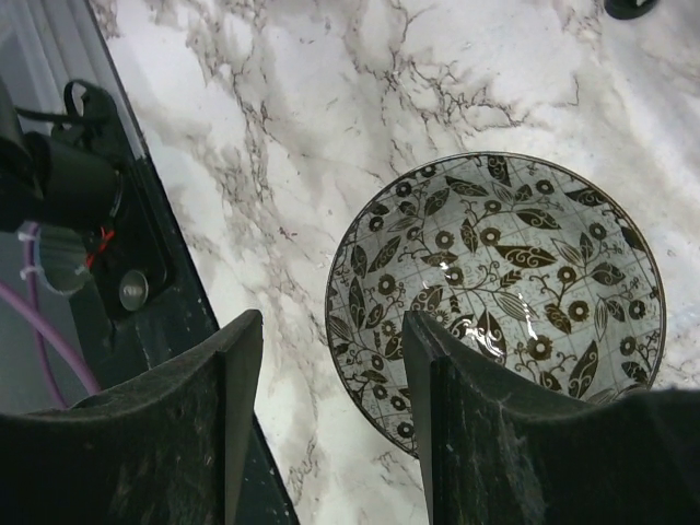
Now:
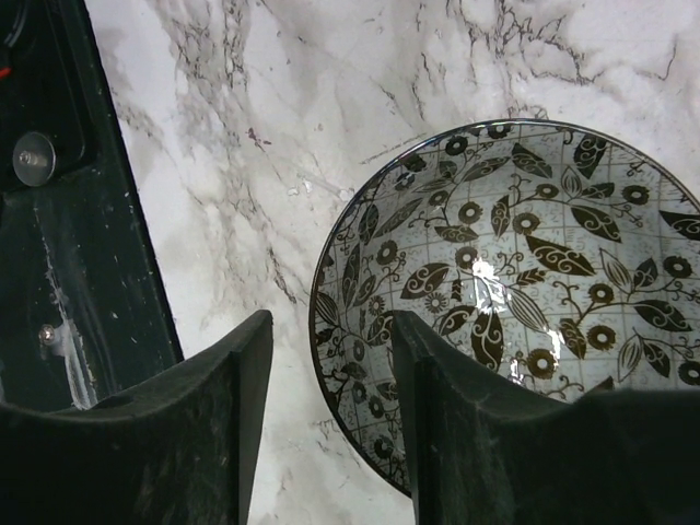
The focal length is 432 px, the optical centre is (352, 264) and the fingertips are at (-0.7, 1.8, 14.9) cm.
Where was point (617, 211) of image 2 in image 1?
[544, 204]
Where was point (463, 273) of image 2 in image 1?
[455, 290]
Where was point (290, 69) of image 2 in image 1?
[300, 177]
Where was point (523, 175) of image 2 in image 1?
[469, 199]
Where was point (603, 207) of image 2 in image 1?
[534, 205]
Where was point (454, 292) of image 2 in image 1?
[453, 306]
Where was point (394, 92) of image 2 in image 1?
[377, 172]
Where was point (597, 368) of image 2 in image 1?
[583, 336]
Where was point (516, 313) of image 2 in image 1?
[508, 311]
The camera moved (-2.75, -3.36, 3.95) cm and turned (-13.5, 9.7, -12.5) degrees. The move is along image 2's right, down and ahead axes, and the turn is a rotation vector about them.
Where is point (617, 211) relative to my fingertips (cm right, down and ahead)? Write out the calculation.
In image 1: (544, 204)
Lens distortion: small
Without the rotation = (544, 204) rotated by (13.5, -9.7, 12.5) degrees = (488, 139)
Shift in x = 488 - 617 = -129 px
Pixels from centre = 488 - 352 = 136 px
Depth = (focal length * move right - pixels from centre * move ahead) / shift = (432 * (-2.75) - 136 * 3.95) / (-129) = (-1188 - 537.2) / (-129) = -1725.2 / (-129) = 13.4 cm
Right of the camera = (x - centre x) * depth / focal length = (617 - 352) * 13.4 / 432 = 8.2 cm
Down from the camera = (y - centre y) * depth / focal length = (211 - 264) * 13.4 / 432 = -1.6 cm
From the fingertips = (right, down, depth) - fingertips = (8.2, -1.6, 13.4) - (-0.7, 1.8, 14.9) = (8.9, -3.4, -1.5) cm
Would the fingertips close on that exact spot? no
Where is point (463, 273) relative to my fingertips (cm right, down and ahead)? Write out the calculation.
In image 1: (455, 290)
Lens distortion: small
Without the rotation = (455, 290) rotated by (13.5, -9.7, 12.5) degrees = (384, 202)
Shift in x = 384 - 463 = -79 px
Pixels from centre = 384 - 352 = 32 px
Depth = (focal length * move right - pixels from centre * move ahead) / shift = (432 * (-2.75) - 32 * 3.95) / (-79) = (-1188 - 126.4) / (-79) = -1314.4 / (-79) = 16.6 cm
Right of the camera = (x - centre x) * depth / focal length = (463 - 352) * 16.6 / 432 = 4.3 cm
Down from the camera = (y - centre y) * depth / focal length = (273 - 264) * 16.6 / 432 = 0.3 cm
From the fingertips = (right, down, depth) - fingertips = (4.3, 0.3, 16.6) - (-0.7, 1.8, 14.9) = (5.0, -1.5, 1.7) cm
Would the fingertips close on that exact spot? no
